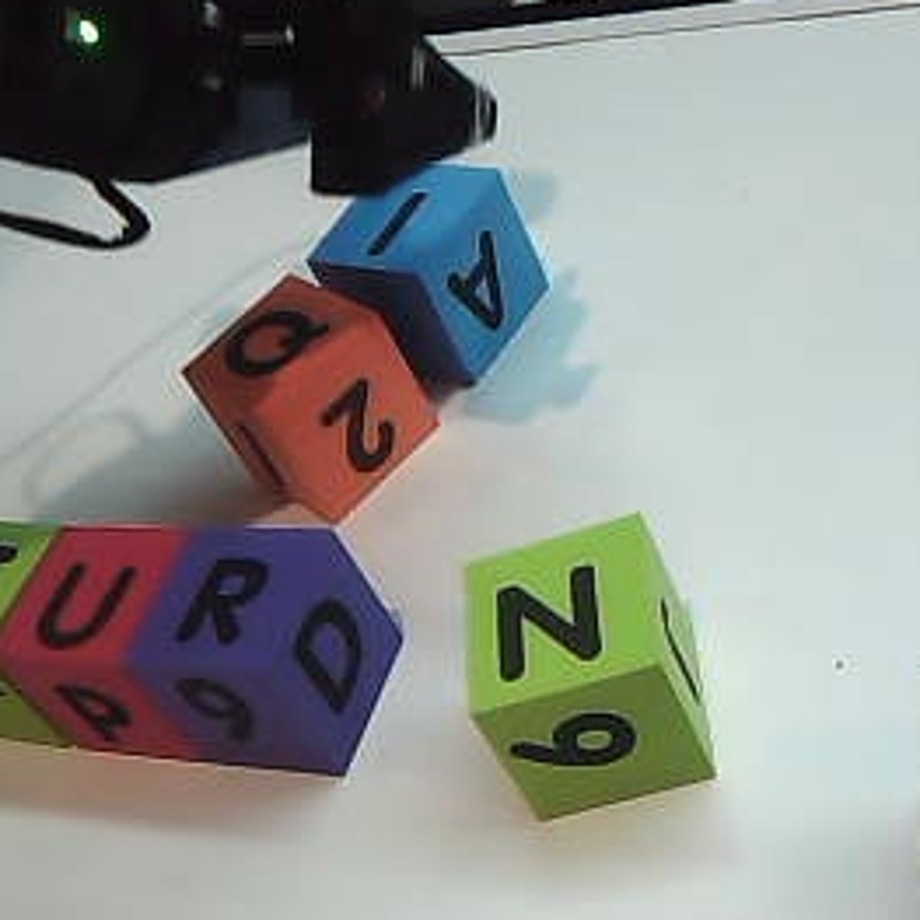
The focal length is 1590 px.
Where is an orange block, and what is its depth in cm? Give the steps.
Location: (306, 383)
Edge pixels: (247, 317), (388, 472)
Apparent span = √((388 - 247)² + (472 - 317)²) = 210 px
Real span ≈ 6.8 cm
Distance = focal length × real span / apparent span = 1590 × 6.8 / 210 = 51.5 cm
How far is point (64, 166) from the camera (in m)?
0.40
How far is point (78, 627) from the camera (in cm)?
46.1
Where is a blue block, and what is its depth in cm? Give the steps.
Location: (439, 257)
Edge pixels: (386, 319), (510, 196)
Apparent span = √((510 - 386)² + (319 - 196)²) = 175 px
Real span ≈ 5.8 cm
Distance = focal length × real span / apparent span = 1590 × 5.8 / 175 = 52.7 cm
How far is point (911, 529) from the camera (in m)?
0.44
